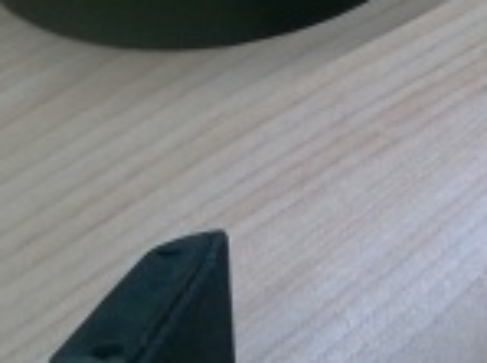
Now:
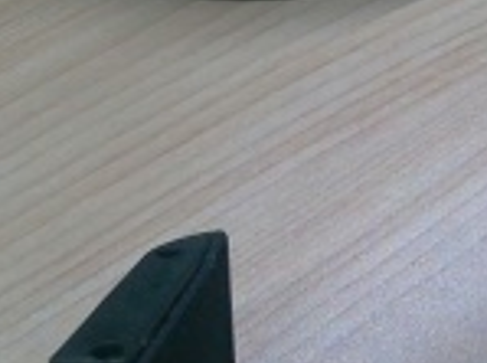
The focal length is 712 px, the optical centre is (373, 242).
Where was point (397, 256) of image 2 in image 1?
[340, 344]
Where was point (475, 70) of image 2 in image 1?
[426, 123]
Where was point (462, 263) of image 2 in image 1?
[412, 350]
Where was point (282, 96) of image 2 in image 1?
[217, 160]
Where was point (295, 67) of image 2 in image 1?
[232, 125]
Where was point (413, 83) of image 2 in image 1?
[359, 140]
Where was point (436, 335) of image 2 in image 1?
out of view
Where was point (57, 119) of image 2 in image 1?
out of view
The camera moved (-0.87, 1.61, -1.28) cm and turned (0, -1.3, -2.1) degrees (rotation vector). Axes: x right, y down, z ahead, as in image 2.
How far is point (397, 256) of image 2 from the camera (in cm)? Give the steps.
Match in image 1: (340, 344)
Lens distortion: small
Without the rotation = (340, 344) rotated by (0, 1.3, 2.1) degrees = (352, 343)
Disparity in y = 343 - 256 = 87 px
Pixels from centre = 343 - 242 = 101 px
Depth = (focal length · move down - pixels from centre · move ahead) / disparity = (712 · 1.61 - 101 · (-1.28)) / 87 = (1146.32 - (-129.28)) / 87 = 1275.6 / 87 = 14.7 cm
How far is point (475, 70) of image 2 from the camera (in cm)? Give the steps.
Match in image 1: (426, 123)
Lens distortion: small
Without the rotation = (426, 123) rotated by (0, 1.3, 2.1) degrees = (447, 125)
Disparity in y = 125 - 70 = 55 px
Pixels from centre = 125 - 242 = -117 px
Depth = (focal length · move down - pixels from centre · move ahead) / disparity = (712 · 1.61 - (-117) · (-1.28)) / 55 = (1146.32 - 149.76) / 55 = 996.56 / 55 = 18.1 cm
